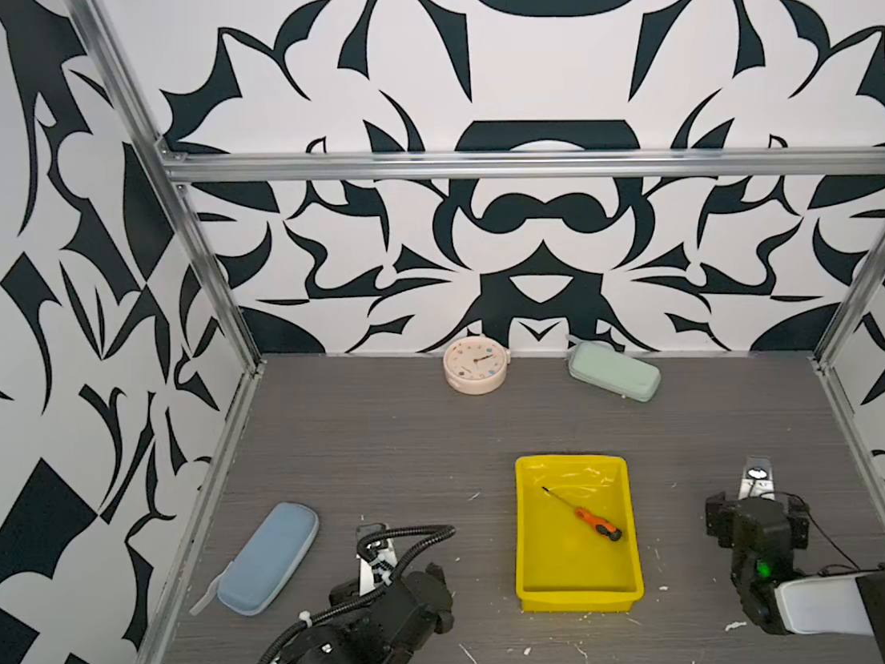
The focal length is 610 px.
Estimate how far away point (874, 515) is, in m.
1.008
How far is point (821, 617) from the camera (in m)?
0.627
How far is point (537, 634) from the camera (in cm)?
88.2
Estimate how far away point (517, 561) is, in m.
0.870
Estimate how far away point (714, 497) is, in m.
0.902
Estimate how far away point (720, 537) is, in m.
0.888
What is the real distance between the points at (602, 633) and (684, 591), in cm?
14.8
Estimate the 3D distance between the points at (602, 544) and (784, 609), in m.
0.325
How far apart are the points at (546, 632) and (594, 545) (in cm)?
15.8
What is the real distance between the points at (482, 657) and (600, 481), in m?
0.348
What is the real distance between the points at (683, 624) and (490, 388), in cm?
54.5
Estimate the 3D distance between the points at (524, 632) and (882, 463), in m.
0.735
